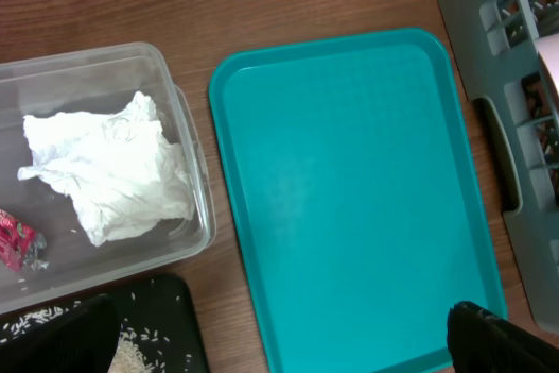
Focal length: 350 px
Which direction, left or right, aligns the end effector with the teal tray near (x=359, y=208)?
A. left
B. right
B. right
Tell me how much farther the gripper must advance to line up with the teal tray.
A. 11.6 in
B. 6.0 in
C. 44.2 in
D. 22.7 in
A. 11.6 in
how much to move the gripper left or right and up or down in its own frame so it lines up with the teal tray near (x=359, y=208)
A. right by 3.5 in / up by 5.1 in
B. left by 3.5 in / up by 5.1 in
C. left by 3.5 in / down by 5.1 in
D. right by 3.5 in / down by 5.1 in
D. right by 3.5 in / down by 5.1 in
